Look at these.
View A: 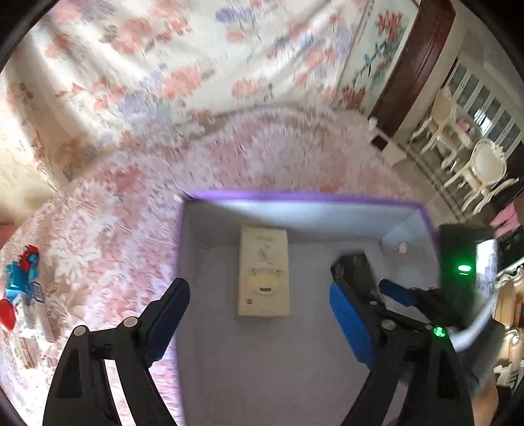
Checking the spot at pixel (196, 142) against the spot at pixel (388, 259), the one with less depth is the spot at pixel (388, 259).
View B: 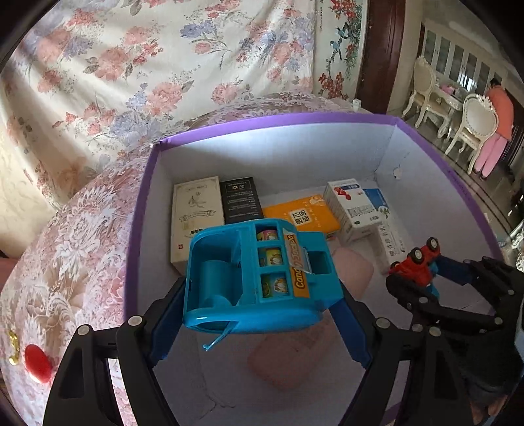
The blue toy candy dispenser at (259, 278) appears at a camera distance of 0.086 m.
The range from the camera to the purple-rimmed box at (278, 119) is 0.178 m.
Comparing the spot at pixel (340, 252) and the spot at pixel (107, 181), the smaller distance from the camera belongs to the spot at pixel (340, 252).
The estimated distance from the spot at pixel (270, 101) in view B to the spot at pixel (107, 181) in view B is 0.446 m.
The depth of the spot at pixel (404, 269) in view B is 0.126 m.
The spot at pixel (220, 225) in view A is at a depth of 0.209 m.
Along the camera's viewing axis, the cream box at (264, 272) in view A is 0.199 m out.
